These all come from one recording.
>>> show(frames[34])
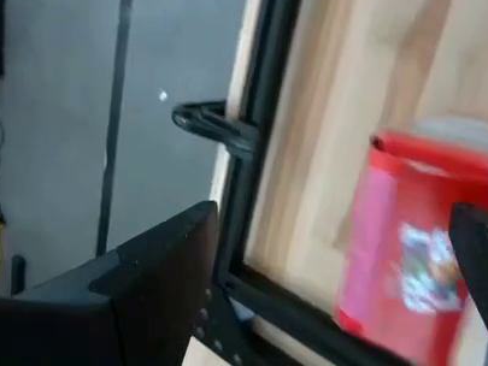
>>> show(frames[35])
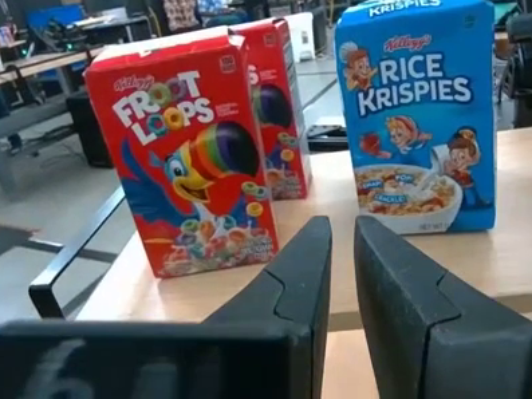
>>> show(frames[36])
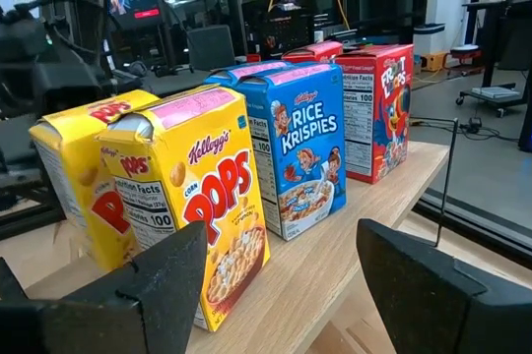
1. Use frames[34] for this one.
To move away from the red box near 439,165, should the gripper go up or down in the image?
down
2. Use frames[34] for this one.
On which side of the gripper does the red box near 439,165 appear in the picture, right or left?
right
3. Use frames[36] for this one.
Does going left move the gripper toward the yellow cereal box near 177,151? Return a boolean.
true
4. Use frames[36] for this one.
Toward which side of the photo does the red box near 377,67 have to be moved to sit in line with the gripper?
left
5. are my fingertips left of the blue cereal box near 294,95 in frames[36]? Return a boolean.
true
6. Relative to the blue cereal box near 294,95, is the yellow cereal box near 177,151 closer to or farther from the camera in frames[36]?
closer
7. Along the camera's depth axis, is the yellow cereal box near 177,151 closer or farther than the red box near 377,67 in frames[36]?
closer
